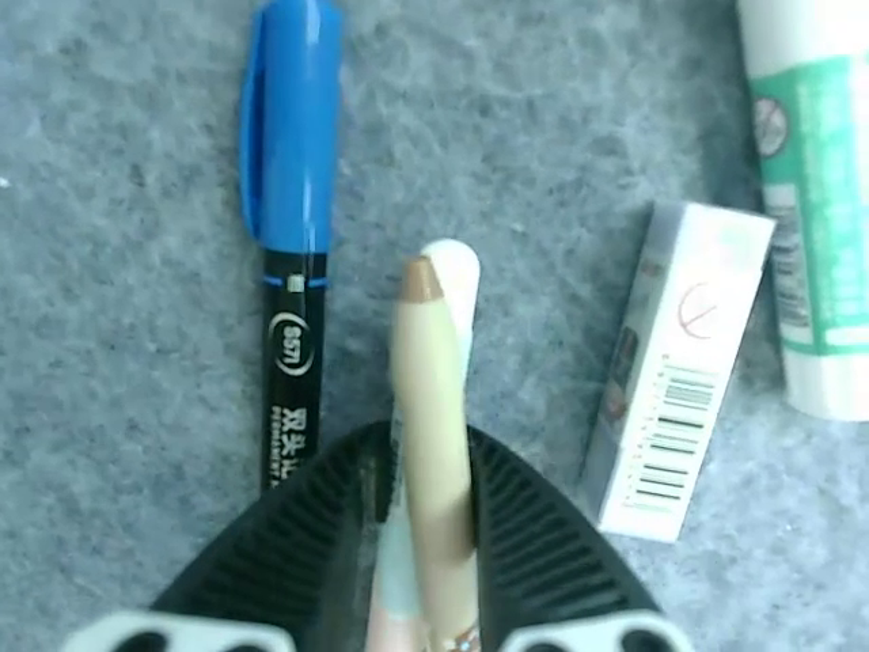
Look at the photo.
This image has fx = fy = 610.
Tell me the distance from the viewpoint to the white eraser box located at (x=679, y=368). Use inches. Approx. 4.0 in
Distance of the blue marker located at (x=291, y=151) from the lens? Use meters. Approx. 0.097 m
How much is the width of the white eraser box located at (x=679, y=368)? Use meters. Approx. 0.020 m
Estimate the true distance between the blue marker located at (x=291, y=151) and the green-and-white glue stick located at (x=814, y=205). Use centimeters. Approx. 8.4 cm
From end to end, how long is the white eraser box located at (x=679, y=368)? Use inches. Approx. 2.3 in
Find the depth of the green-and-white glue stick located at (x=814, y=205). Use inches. Approx. 3.8 in
